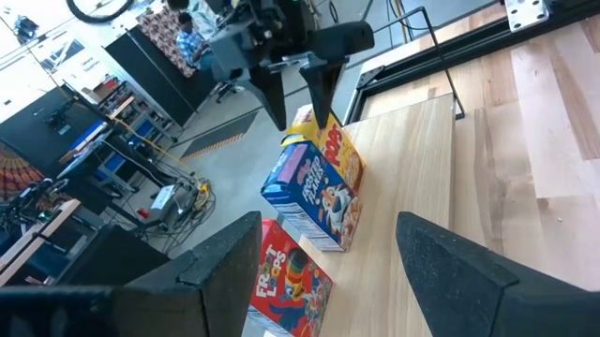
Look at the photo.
**Question:** Which of these two is closer to the gripper's fingertips: the blue box @ <307, 192> or the yellow box @ <330, 139>?
**Answer:** the blue box

**Question:** Is the red box @ <292, 285> to the right or left of the gripper in the image?
**Answer:** left

**Question:** i'm wondering: would 25 centimetres forward leave the fingertips short of the red box @ <292, 285>?
**Answer:** no

